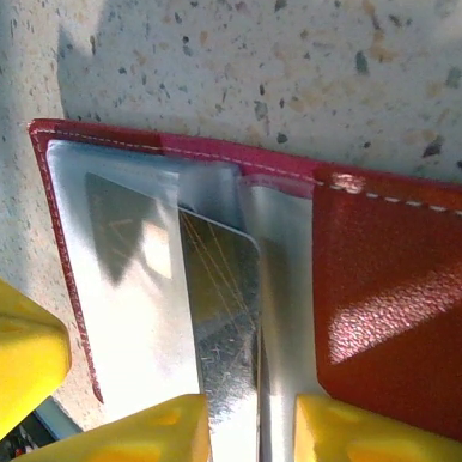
Please give the horizontal and the vertical move that line up the jaws with the shiny card located at (218,299). Roughly is fine.
Answer: left: 0 inches and up: 1 inch
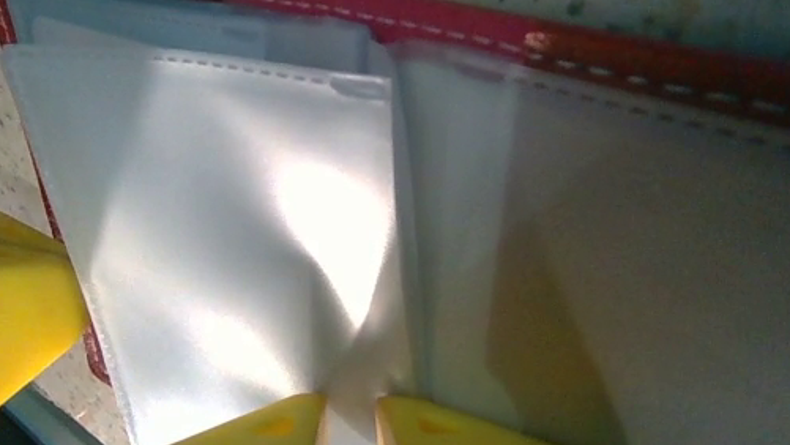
Please give the horizontal and the vertical move that line up the jaws with the pale pocket sleeve located at (249,237). Roughly is fine.
Answer: left: 1 inch and up: 1 inch
